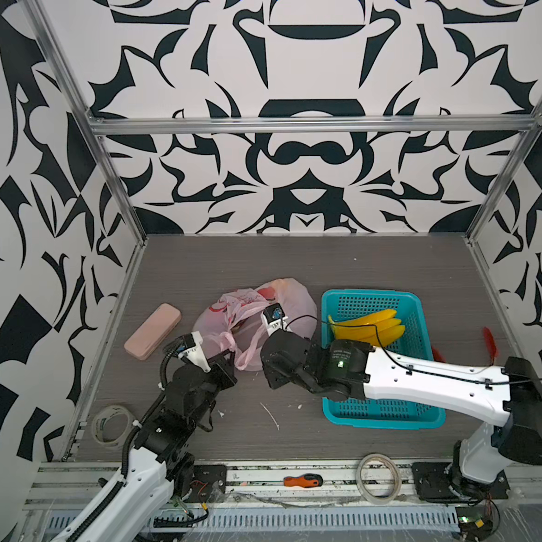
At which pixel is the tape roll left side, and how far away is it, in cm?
(104, 412), 81.4 cm
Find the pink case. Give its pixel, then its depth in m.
(144, 341), 0.944 m
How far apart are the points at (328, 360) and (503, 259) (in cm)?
88.4
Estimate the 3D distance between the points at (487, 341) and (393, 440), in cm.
39.9
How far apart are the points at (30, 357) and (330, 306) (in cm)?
70.4
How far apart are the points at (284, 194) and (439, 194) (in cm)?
51.3
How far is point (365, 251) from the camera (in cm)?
124.1
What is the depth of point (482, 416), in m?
0.448
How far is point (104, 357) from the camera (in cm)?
99.2
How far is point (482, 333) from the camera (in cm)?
99.4
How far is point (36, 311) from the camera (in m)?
0.787
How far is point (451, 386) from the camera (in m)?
0.455
